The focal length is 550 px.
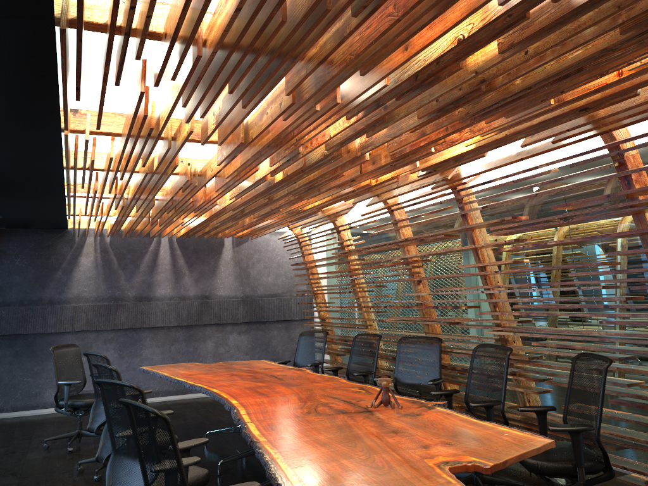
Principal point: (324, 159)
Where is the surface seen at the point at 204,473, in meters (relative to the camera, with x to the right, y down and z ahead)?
(-0.82, 2.15, 3.80)

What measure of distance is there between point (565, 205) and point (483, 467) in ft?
7.44

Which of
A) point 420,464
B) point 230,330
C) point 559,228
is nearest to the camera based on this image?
point 420,464

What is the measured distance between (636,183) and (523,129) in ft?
2.93

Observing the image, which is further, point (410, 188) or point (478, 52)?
point (410, 188)

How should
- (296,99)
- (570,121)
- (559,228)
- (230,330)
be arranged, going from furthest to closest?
1. (230,330)
2. (559,228)
3. (570,121)
4. (296,99)

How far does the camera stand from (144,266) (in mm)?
10392

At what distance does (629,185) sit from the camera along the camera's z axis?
4144mm

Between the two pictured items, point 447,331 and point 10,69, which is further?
point 447,331

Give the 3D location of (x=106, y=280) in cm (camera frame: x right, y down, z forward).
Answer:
(-395, 218, 1008)

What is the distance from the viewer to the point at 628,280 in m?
4.09

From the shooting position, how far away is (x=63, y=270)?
32.3 ft

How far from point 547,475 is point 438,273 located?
174 inches

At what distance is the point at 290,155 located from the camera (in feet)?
16.1

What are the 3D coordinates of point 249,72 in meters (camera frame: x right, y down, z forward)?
(-0.43, -0.50, 3.18)

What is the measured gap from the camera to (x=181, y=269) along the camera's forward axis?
1065 centimetres

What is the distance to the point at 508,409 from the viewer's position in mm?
5822

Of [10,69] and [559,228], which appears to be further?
[559,228]

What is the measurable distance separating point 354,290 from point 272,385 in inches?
109

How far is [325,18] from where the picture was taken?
8.34 feet

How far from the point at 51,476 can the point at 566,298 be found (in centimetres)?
544

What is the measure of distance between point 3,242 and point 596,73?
31.9 ft

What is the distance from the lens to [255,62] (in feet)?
9.48
